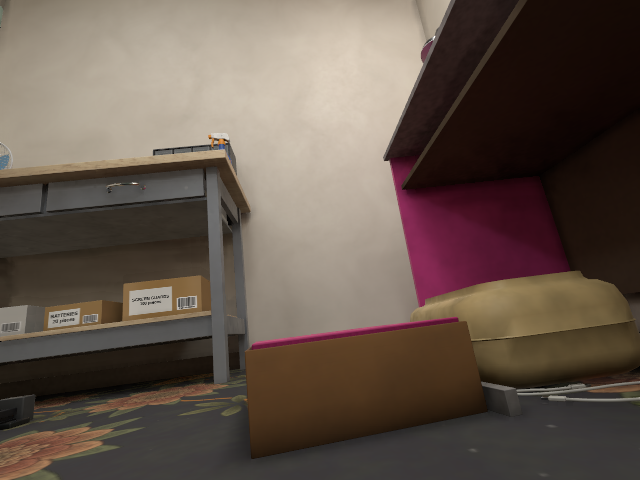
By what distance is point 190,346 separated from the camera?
1.668 meters

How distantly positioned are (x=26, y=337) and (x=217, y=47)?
1935 millimetres

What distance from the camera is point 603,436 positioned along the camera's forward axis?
0.306 meters

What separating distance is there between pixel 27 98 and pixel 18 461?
2361 mm

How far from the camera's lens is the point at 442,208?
49.05 inches

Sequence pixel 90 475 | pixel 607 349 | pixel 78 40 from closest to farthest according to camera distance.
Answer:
pixel 90 475 → pixel 607 349 → pixel 78 40

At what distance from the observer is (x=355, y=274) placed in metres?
1.798

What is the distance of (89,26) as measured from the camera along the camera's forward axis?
218.2cm

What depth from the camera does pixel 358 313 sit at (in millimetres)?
1742

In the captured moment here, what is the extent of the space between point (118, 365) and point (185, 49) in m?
1.938

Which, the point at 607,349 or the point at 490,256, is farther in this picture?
the point at 490,256

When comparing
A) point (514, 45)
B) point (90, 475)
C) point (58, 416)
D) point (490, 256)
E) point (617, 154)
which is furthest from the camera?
point (490, 256)

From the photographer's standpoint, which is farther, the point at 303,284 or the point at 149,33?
the point at 149,33

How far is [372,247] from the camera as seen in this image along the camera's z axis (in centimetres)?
184.3

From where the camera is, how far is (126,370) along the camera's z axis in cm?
161.6

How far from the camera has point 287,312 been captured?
173.0 centimetres

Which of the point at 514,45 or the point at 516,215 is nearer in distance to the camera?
the point at 514,45

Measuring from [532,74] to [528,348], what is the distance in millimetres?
584

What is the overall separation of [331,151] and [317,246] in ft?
1.963

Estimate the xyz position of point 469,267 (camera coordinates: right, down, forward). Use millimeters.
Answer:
(536, 99, 1188)

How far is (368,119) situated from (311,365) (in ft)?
6.295

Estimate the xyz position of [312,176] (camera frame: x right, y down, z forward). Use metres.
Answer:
(-0.044, -0.373, 1.947)

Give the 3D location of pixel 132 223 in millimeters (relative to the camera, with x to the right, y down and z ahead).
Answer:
(-811, -71, 1433)
